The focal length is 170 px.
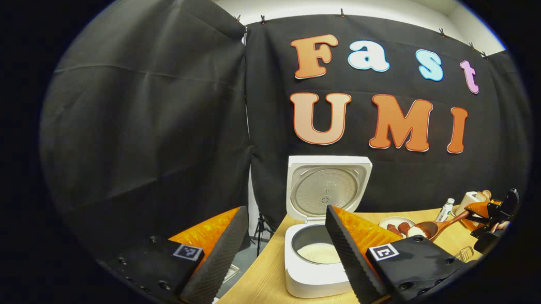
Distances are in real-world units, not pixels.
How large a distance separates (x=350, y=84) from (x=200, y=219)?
1071mm

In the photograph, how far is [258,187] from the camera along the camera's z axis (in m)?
1.10

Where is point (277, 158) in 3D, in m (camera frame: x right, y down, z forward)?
(0.046, 0.050, 1.024)

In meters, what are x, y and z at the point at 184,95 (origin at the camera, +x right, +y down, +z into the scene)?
(-0.342, -0.242, 0.551)

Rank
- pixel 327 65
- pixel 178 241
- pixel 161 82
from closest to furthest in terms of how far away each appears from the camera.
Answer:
pixel 178 241, pixel 161 82, pixel 327 65

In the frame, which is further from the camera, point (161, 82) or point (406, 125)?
point (406, 125)

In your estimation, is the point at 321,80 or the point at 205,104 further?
the point at 321,80

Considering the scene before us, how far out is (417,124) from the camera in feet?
1.96

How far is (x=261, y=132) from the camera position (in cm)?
100.6

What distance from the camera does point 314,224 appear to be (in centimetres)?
49.2

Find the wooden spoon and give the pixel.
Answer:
(438,225)

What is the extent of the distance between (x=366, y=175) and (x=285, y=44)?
0.96 meters

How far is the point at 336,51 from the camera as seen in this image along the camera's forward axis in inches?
27.96

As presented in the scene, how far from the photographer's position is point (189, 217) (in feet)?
1.99

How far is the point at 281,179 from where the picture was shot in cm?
105.0

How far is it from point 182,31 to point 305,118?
805 millimetres

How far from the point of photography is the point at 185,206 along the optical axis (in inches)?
23.31

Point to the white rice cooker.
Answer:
(316,277)

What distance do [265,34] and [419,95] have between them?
1061mm
